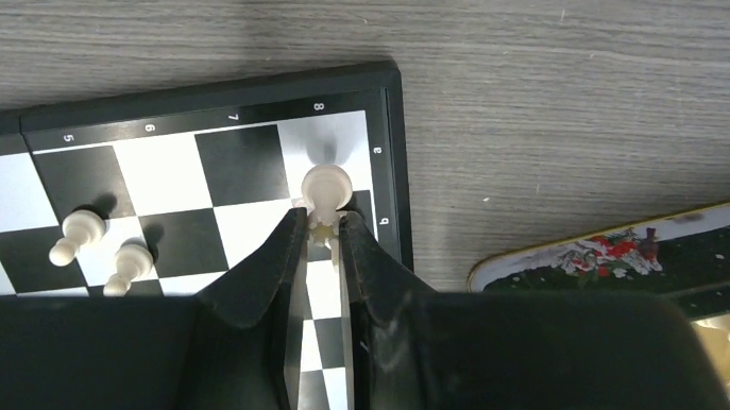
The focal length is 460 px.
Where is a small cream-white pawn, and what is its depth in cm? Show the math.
Location: (134, 260)
Endpoints: (103, 290), (146, 249)
Apparent size = √((146 − 103)² + (290 − 249)²) = 59 px
Physical size ≈ 2.3 cm
Distance = focal length × physical size / apparent size = 460 × 2.3 / 59 = 17.9 cm
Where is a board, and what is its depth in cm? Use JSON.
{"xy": [184, 160], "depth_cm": 17.6}
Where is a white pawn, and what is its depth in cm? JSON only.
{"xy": [83, 224], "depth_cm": 17.9}
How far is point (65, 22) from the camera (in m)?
0.170
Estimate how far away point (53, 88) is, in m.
0.180
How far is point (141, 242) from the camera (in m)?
0.191
